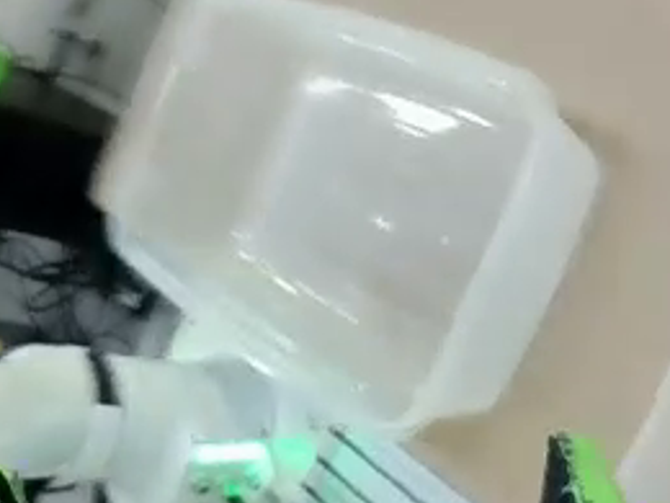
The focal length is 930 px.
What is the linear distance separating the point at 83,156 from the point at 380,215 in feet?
4.66

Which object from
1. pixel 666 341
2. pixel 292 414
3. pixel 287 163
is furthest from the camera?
pixel 292 414

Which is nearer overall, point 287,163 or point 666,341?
point 666,341

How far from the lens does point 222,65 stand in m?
0.79

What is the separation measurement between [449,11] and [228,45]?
0.769 feet

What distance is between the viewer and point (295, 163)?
705 mm

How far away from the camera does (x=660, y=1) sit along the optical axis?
51.9 cm

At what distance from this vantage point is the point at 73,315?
241.0 cm

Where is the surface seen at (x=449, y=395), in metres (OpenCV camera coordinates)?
(0.064, 0.079, 0.512)

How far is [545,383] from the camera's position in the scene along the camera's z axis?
52.5cm

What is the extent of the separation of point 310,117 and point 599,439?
1.095 ft

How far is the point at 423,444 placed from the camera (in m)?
0.58

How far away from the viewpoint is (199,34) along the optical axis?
2.598 ft

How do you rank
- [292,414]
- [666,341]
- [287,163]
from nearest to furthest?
[666,341] < [287,163] < [292,414]

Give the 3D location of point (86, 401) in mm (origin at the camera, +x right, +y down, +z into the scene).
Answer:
(-198, 120, 726)

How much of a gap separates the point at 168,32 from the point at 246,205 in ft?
0.77

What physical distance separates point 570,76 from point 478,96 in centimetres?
6.7

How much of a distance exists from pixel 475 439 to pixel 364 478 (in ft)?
0.81

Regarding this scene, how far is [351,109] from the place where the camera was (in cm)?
67.4

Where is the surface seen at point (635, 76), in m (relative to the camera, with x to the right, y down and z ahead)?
(0.177, -0.102, 0.524)

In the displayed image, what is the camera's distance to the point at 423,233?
1.993 ft

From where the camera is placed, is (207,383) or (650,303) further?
(207,383)
